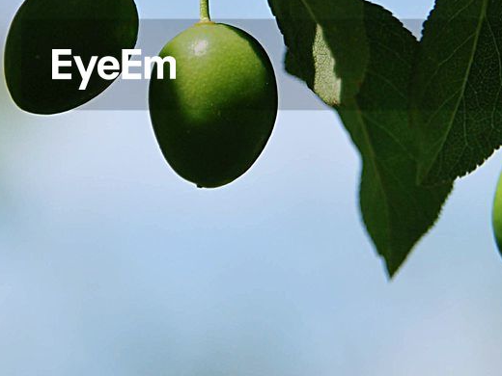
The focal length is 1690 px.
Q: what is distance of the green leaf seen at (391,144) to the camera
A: Somewhere near 12.3 in.
